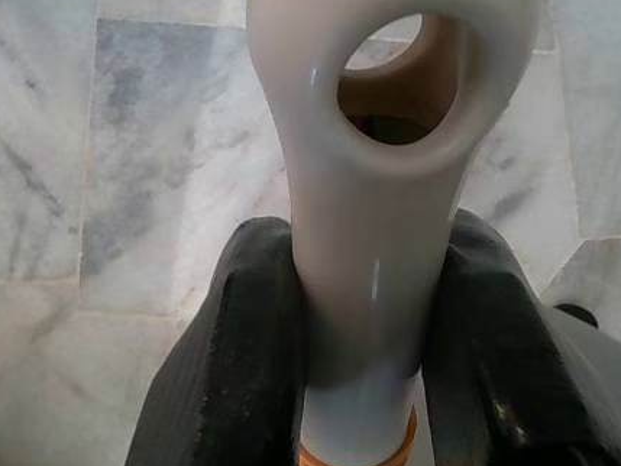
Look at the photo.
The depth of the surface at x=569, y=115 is 0.667 m.
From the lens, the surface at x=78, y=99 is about 0.648 m away.
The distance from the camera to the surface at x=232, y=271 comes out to 0.076 m.
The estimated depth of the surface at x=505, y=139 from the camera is 0.661 m.
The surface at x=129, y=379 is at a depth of 0.657 m.
